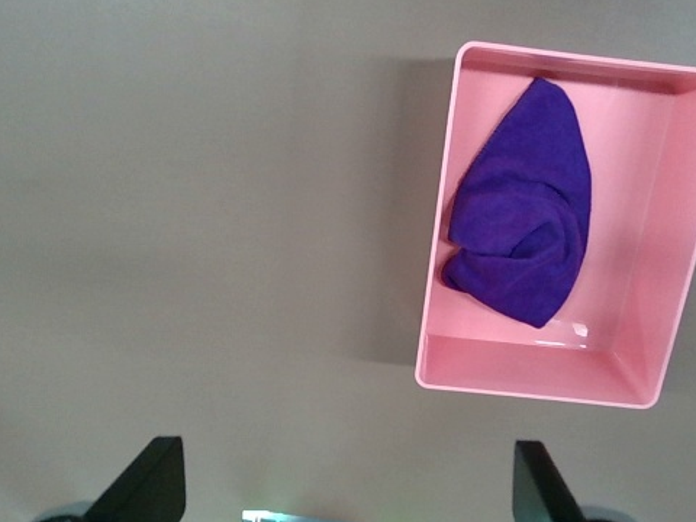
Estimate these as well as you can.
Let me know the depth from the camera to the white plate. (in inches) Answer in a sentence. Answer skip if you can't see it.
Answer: skip
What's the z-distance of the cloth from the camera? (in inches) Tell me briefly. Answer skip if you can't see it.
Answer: 22 inches from the camera.
